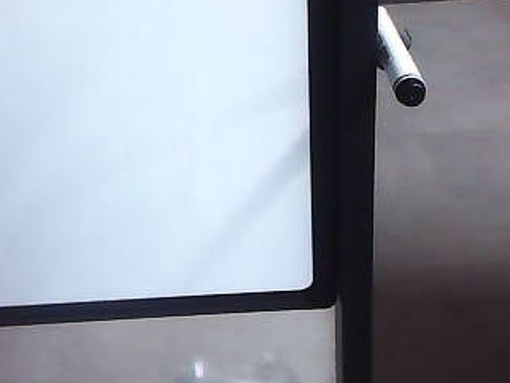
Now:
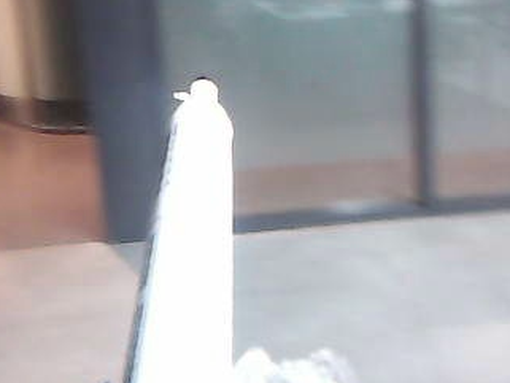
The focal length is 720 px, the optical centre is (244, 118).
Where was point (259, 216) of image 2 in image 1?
out of view
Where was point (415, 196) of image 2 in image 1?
out of view
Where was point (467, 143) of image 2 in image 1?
out of view
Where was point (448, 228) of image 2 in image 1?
out of view
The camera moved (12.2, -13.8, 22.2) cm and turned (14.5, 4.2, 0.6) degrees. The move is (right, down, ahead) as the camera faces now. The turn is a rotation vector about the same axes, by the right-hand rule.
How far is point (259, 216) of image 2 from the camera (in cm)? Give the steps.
Same point in image 1: out of view, so can't triangulate
Depth ≈ 316.8 cm
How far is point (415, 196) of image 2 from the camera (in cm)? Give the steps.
Same point in image 1: out of view, so can't triangulate
Depth ≈ 314.0 cm
